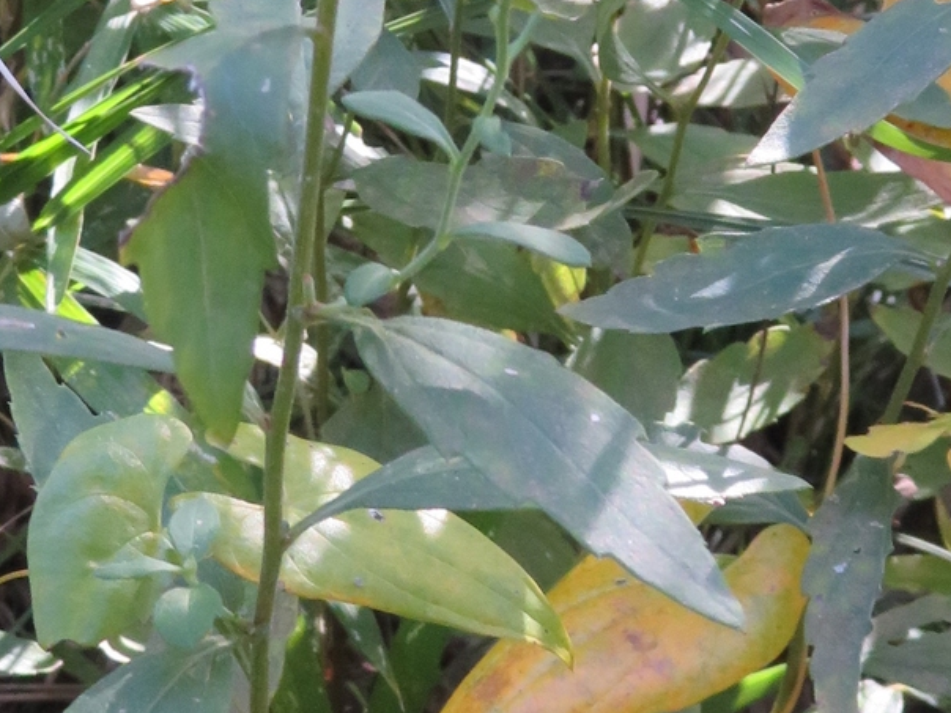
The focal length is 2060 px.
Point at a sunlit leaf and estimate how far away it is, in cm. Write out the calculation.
Pixel: (545, 447)
Endpoints: (366, 318), (737, 611)
Size in the image = sqrt((737 - 366)^2 + (611 - 318)^2) = 473 px
Physical size ≈ 5.6 cm
Distance = focal length * physical size / size in the image = 2060 * 5.6 / 473 = 24.4 cm
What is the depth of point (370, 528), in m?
0.31
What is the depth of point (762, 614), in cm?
35.8
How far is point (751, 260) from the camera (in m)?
0.36
